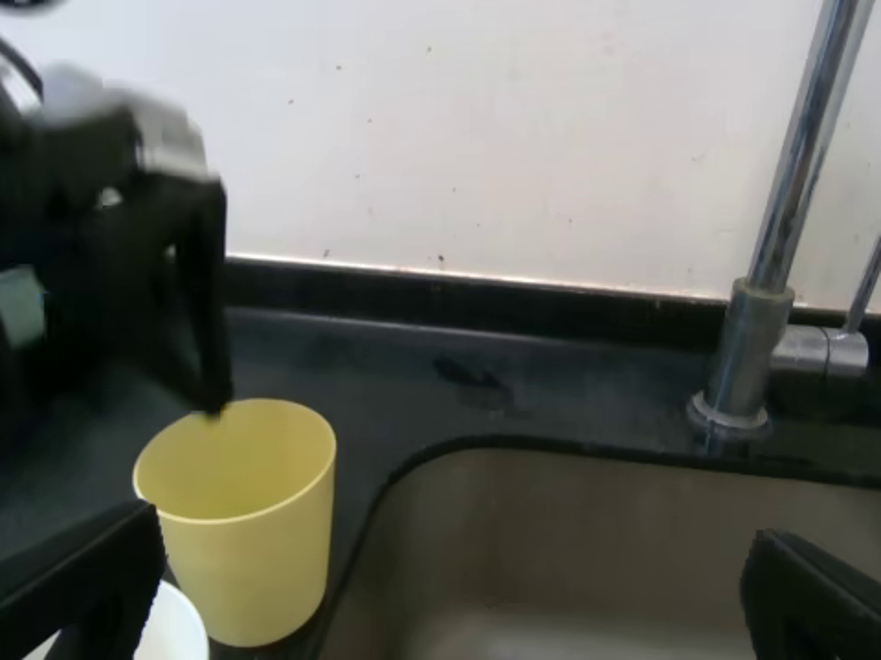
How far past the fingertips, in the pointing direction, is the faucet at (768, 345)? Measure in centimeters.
26.1
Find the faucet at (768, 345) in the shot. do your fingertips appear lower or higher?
lower
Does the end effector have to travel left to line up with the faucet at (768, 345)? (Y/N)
N
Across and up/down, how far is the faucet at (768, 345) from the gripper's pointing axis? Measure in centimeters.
right: 19.2, down: 10.7
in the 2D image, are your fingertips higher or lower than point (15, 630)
higher
